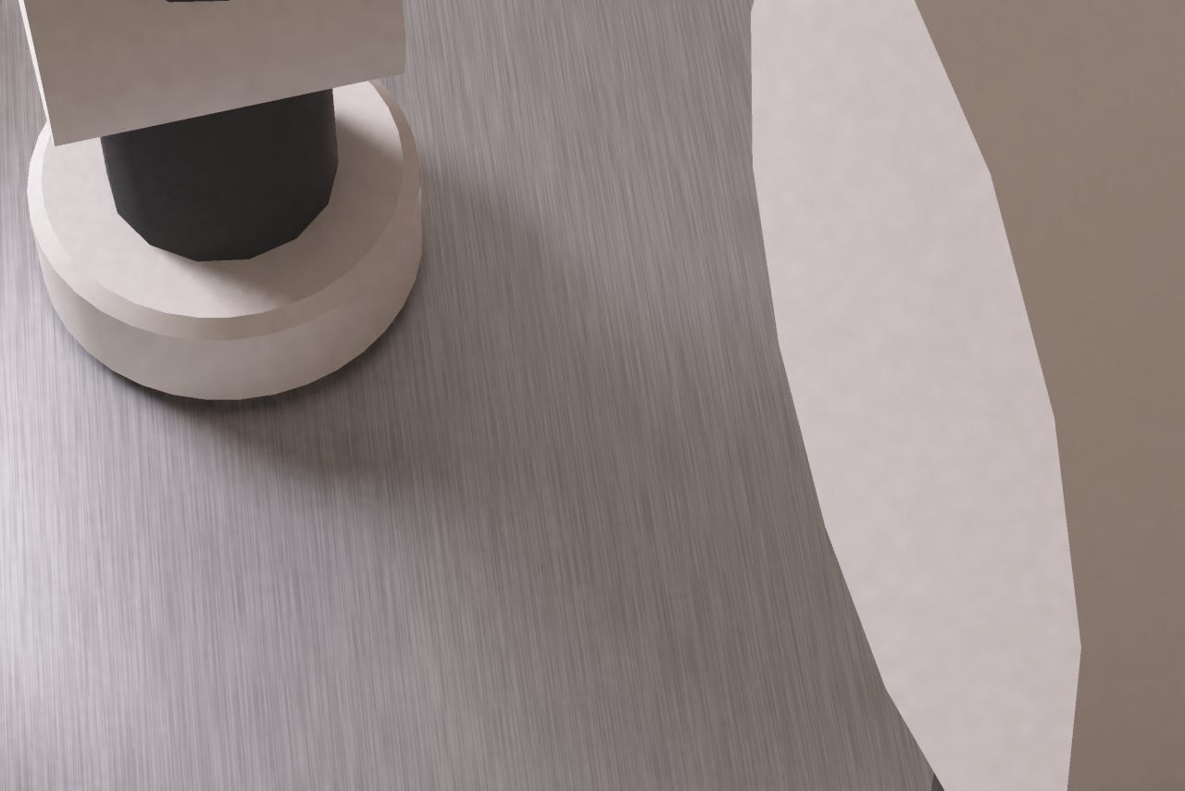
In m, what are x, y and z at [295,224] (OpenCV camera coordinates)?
(-0.073, -0.042, 0.774)

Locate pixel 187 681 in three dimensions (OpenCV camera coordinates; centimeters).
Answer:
(-9.7, 6.8, 75.2)

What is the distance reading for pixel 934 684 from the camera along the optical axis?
0.25m

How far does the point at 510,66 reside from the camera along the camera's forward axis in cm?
85.3

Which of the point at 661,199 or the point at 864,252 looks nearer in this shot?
the point at 864,252

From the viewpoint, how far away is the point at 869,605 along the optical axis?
270 millimetres

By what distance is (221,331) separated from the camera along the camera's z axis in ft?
2.51

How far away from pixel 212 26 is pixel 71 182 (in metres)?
0.11

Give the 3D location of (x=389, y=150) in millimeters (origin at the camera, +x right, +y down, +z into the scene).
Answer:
(-51, -62, 794)

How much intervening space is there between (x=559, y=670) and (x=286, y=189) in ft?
0.44

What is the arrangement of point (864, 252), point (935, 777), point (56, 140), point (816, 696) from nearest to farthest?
1. point (864, 252)
2. point (935, 777)
3. point (56, 140)
4. point (816, 696)

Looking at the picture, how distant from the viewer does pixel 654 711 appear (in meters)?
0.75

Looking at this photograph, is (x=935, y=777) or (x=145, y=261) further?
(x=145, y=261)

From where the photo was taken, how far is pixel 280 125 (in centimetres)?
73.9

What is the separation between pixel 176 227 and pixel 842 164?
21.00 inches

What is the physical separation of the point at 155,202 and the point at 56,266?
0.04 meters

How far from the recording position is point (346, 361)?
795 millimetres

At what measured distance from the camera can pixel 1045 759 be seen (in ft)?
0.75

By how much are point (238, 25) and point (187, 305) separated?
0.323ft

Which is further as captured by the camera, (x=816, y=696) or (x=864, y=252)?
(x=816, y=696)

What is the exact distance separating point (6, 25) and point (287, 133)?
0.489ft

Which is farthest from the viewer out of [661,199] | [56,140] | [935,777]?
[661,199]

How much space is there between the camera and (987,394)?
22.1cm
